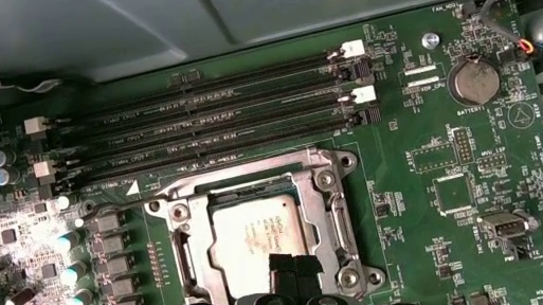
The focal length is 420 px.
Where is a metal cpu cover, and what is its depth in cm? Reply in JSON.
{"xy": [223, 244], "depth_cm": 19.1}
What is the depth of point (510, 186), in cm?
19.4
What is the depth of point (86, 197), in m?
0.202
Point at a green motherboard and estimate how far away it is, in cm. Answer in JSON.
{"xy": [454, 187], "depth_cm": 19.5}
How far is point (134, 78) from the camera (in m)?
0.204
